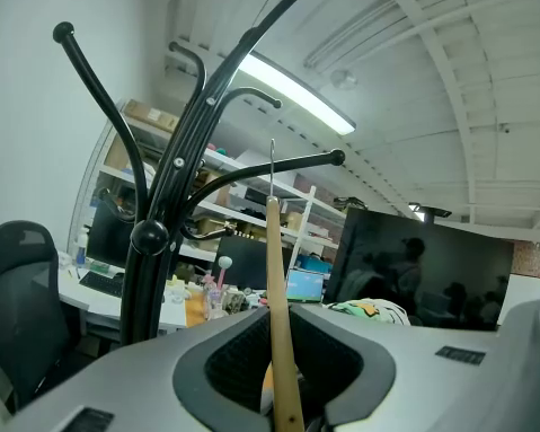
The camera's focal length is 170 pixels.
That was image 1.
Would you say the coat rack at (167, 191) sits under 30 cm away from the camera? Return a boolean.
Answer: True
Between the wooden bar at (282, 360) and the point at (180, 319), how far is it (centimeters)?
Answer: 104.0
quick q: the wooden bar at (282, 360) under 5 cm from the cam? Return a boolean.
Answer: False
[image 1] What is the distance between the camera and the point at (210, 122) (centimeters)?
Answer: 21.3
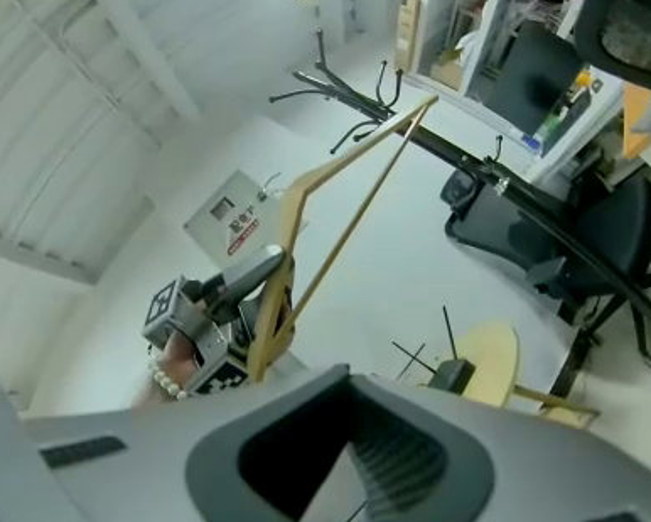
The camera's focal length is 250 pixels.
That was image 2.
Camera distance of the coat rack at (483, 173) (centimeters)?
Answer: 55.8
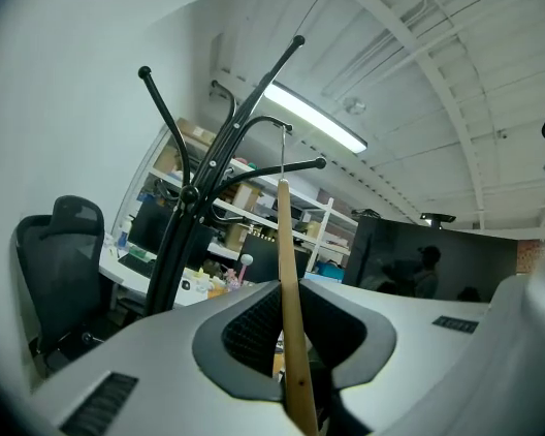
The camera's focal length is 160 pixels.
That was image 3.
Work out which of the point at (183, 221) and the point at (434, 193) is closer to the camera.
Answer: point at (183, 221)
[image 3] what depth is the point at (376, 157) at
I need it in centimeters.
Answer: 198.2
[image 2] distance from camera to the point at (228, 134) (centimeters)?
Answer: 153.9
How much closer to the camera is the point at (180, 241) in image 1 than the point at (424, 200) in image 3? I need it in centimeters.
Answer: 130.7
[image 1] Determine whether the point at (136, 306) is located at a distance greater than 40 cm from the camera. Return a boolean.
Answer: False
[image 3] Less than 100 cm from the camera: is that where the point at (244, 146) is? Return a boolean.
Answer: False
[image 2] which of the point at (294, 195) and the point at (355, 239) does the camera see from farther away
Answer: point at (355, 239)
